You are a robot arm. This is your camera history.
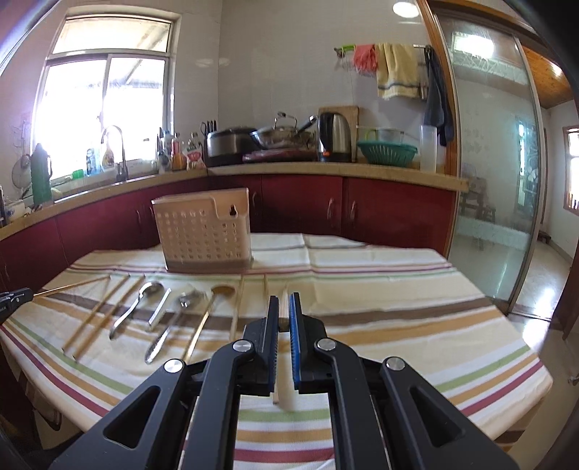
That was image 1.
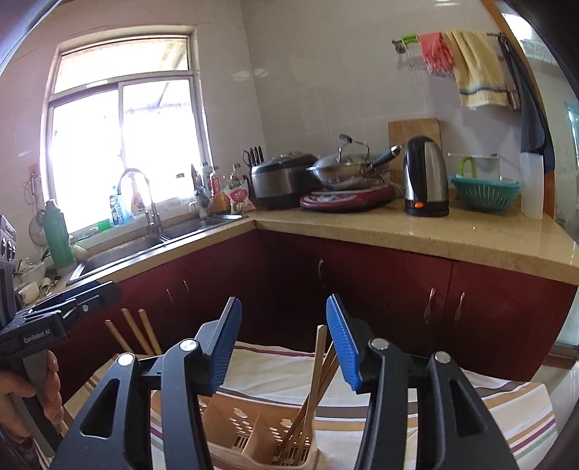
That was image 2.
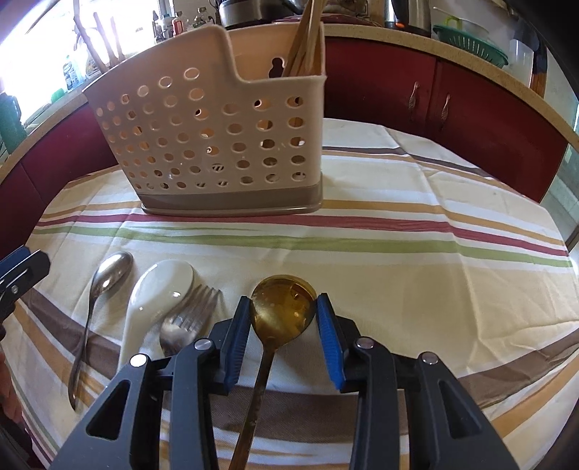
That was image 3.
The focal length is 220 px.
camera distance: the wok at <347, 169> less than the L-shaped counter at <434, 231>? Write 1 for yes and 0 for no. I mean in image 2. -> 0
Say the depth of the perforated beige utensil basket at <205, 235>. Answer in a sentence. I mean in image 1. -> Along the camera's viewing axis, the perforated beige utensil basket at <205, 235> is 380mm out.
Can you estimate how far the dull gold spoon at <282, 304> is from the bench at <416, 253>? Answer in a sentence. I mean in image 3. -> The 3D distance between the bench at <416, 253> and the dull gold spoon at <282, 304> comes to 106mm.
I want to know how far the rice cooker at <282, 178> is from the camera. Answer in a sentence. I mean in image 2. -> In camera coordinates, the rice cooker at <282, 178> has a depth of 906mm.
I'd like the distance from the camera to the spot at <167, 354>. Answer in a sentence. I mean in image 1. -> The picture puts the spot at <167, 354> at a depth of 214mm.
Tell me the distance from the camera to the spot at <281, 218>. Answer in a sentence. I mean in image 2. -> The distance from the camera to the spot at <281, 218> comes out to 782mm.
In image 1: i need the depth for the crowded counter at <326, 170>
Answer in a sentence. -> Looking through the camera, the crowded counter at <326, 170> is about 699mm away.
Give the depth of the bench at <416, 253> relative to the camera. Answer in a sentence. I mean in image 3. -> The distance from the camera to the bench at <416, 253> is 142mm.
